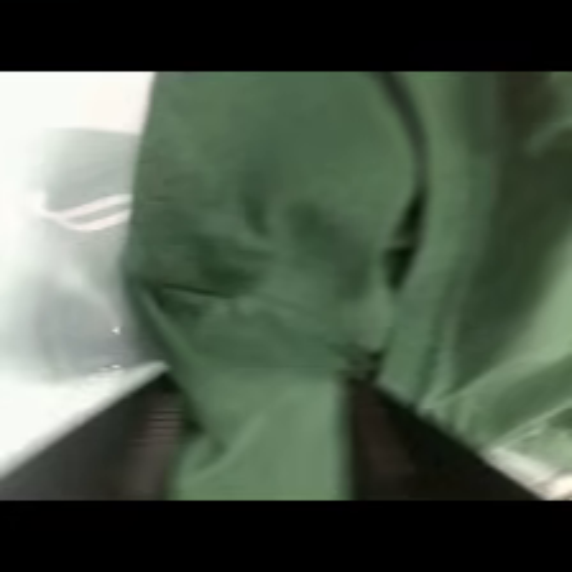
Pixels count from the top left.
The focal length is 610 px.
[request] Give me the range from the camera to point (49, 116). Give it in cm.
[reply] 12.6 cm.
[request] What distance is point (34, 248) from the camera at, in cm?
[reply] 13.8 cm.
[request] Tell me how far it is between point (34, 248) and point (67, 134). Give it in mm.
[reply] 27 mm.
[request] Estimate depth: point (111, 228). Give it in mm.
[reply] 147 mm.
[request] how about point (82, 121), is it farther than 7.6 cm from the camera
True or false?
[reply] True.
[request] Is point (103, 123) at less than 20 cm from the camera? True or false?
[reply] True.
